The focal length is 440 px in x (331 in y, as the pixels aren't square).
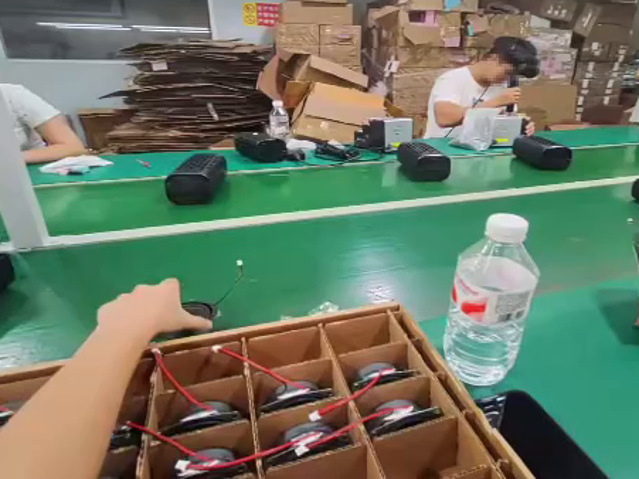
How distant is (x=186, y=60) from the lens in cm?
333.6

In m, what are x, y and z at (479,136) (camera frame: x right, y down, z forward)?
(0.551, -0.464, 1.415)

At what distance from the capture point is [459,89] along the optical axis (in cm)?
182.5

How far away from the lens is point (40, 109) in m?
1.51

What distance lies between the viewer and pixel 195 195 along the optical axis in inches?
38.85

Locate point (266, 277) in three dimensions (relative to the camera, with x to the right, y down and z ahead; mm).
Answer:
(-73, 69, 676)

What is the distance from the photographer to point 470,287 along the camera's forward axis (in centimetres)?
38.8

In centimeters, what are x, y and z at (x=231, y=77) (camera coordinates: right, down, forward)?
(-70.8, -170.9, 337.2)

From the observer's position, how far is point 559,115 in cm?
456.7

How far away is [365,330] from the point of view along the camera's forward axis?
18.55 inches

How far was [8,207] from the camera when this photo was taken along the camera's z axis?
77.8cm

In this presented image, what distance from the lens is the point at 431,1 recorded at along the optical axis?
9.869 feet
